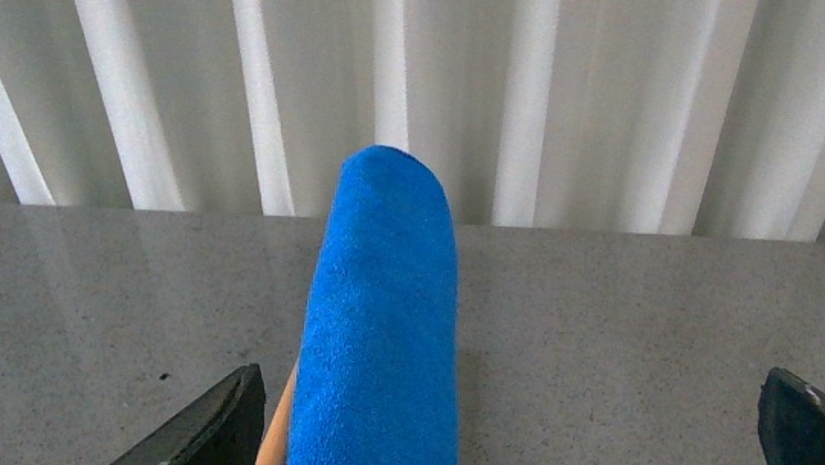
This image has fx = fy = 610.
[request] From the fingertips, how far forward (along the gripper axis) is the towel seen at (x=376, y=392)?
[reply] 137 mm
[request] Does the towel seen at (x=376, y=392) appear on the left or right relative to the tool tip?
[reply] left
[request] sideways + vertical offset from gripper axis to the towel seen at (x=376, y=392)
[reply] left: 43 mm; down: 123 mm
